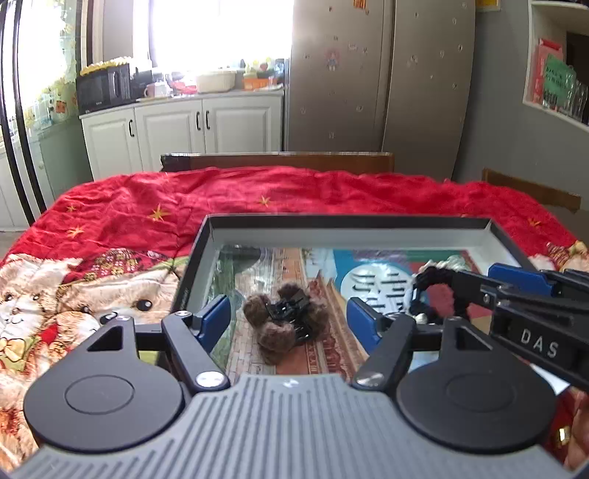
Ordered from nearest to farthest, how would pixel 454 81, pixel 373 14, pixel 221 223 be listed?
pixel 221 223 → pixel 373 14 → pixel 454 81

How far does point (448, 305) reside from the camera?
0.203 meters

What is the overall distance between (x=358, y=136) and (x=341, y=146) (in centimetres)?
9.1

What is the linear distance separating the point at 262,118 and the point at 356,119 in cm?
57.0

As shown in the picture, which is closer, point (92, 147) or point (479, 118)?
point (479, 118)

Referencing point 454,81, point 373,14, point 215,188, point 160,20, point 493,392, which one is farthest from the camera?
point 160,20

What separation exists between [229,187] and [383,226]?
216mm

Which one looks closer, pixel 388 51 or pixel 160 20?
pixel 388 51

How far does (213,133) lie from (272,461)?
1644mm

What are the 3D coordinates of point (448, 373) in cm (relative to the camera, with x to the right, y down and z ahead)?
(4.1, 3.6, 5.6)

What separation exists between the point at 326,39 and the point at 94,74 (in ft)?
4.685

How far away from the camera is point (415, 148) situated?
121.2cm

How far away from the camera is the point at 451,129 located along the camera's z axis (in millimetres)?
1161

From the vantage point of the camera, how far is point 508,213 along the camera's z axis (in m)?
0.362

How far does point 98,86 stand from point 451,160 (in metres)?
2.151

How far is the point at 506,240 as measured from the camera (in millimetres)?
238

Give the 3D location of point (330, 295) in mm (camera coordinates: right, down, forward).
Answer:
(31, 49, 215)

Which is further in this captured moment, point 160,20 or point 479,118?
point 160,20

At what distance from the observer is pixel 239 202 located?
33.2 cm

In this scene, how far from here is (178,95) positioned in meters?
1.395

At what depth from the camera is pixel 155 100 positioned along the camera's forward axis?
1331 millimetres

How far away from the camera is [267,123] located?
1469 millimetres

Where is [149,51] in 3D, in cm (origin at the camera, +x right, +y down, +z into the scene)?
(-106.1, -136.1, 149.4)
